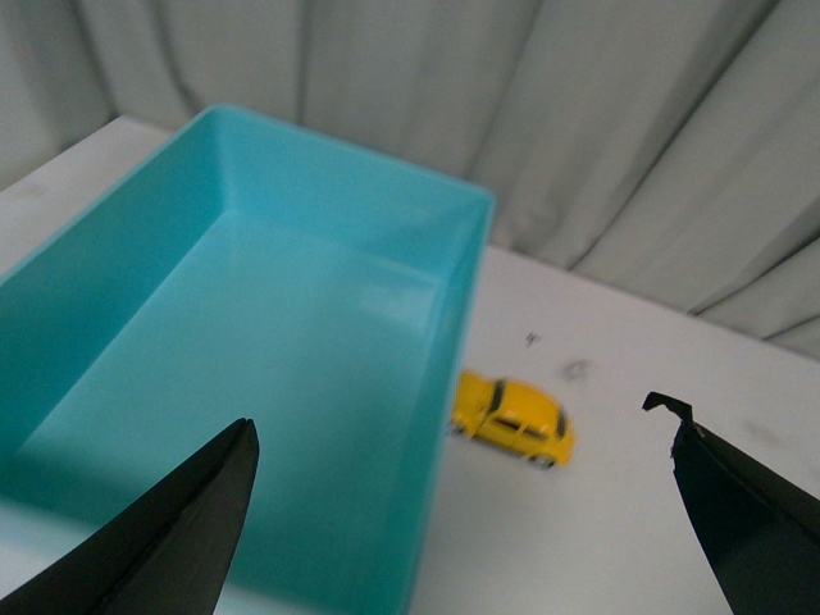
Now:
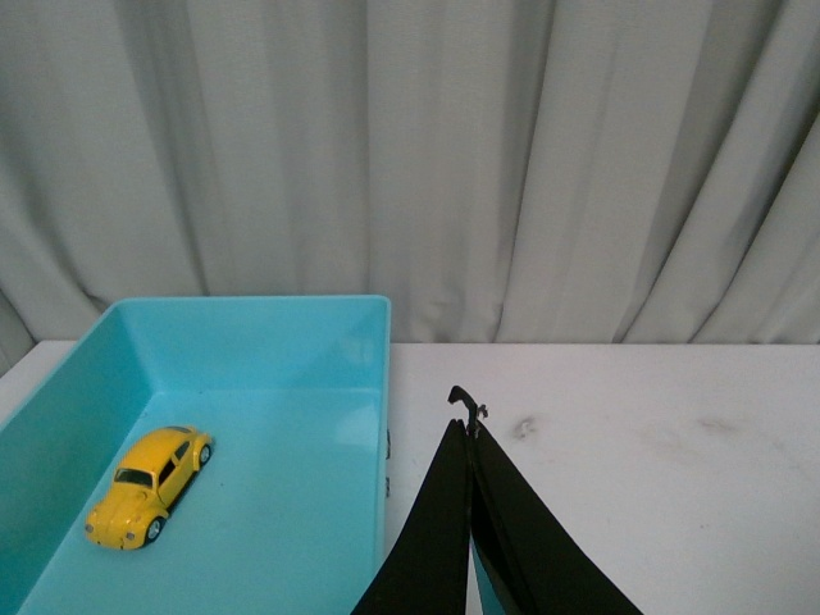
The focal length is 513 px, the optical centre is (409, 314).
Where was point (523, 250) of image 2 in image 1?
[649, 191]
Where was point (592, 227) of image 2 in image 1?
[736, 193]
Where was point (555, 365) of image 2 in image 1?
[624, 316]
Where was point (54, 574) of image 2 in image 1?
[109, 357]
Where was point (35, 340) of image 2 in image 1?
[114, 112]
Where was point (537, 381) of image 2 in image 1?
[601, 326]
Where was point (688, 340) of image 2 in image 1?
[766, 337]
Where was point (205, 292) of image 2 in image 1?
[300, 120]
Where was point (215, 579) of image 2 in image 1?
[253, 414]
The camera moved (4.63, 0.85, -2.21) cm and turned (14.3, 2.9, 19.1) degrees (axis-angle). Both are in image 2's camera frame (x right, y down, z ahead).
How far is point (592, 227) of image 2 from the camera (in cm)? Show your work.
In image 1: (736, 193)
Lens distortion: small
Without the rotation = (736, 193) rotated by (-14.3, -2.9, -19.1) degrees = (654, 235)
Shift in x = 654 - 592 = 62 px
Pixels from centre = 654 - 409 = 245 px
Depth = (focal length * move right - pixels from centre * move ahead) / shift = (513 * 4.63 - 245 * (-2.21)) / 62 = (2375.19 - (-541.45)) / 62 = 2916.64 / 62 = 47.0 cm
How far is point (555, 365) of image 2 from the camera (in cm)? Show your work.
In image 1: (624, 316)
Lens distortion: small
Without the rotation = (624, 316) rotated by (-14.3, -2.9, -19.1) degrees = (607, 376)
Shift in x = 607 - 555 = 52 px
Pixels from centre = 607 - 409 = 198 px
Depth = (focal length * move right - pixels from centre * move ahead) / shift = (513 * 4.63 - 198 * (-2.21)) / 52 = (2375.19 - (-437.58)) / 52 = 2812.77 / 52 = 54.1 cm
